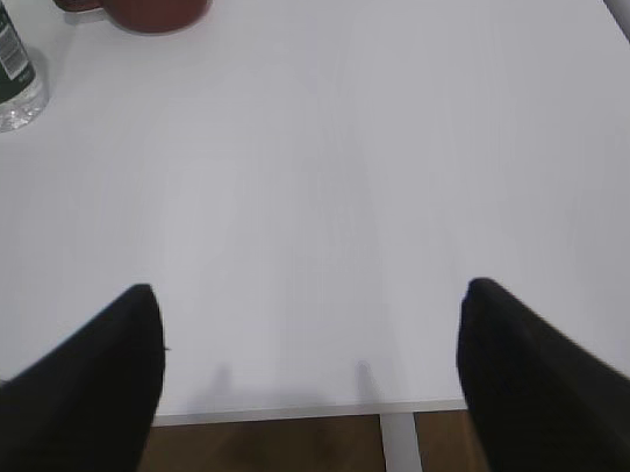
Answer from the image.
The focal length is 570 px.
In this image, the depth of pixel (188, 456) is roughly 11 inches.
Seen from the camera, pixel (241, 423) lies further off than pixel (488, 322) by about 7 inches.
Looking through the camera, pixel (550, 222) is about 13 inches away.
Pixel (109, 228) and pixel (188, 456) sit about 6 inches from each other.
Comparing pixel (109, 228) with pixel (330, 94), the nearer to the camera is pixel (109, 228).
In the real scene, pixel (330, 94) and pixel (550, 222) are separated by 7 inches, point to point.
